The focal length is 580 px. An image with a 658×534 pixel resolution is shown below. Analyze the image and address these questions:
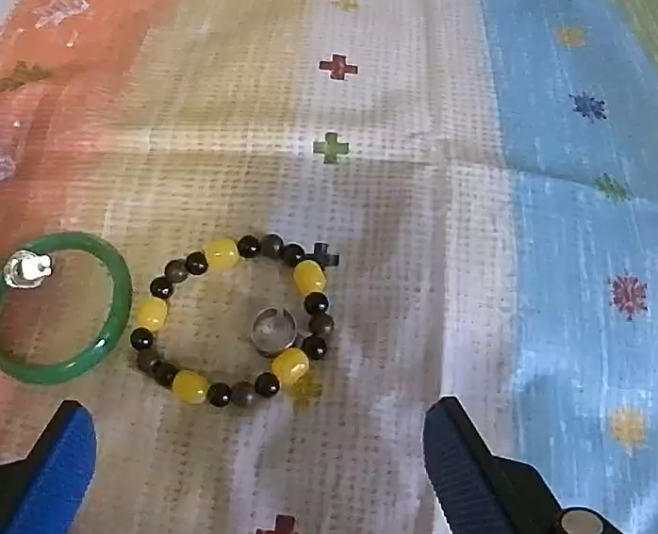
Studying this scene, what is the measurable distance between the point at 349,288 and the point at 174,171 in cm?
10.3

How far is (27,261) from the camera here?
0.244m

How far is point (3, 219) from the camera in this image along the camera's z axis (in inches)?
10.14

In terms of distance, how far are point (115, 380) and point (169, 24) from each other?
8.68 inches

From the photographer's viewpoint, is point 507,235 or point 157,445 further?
point 507,235

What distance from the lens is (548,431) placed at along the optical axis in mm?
213

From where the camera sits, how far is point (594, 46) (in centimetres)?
32.2

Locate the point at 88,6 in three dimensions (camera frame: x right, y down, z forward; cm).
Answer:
(-15.7, -17.6, 33.5)

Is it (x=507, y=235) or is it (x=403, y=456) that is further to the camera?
(x=507, y=235)

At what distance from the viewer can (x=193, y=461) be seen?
20.8 centimetres

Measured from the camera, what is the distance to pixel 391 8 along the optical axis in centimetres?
32.6

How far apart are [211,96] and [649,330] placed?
0.245 meters

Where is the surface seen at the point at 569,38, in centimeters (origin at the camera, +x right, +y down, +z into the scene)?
(15.4, -14.3, 32.3)

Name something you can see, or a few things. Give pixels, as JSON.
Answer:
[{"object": "bangle", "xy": [55, 307]}, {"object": "bead bracelet", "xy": [234, 322]}]

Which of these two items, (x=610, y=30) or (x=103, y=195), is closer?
(x=103, y=195)

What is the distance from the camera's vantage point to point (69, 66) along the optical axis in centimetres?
30.8

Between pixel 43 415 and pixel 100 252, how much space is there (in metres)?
0.079

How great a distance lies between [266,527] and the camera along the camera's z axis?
0.196m
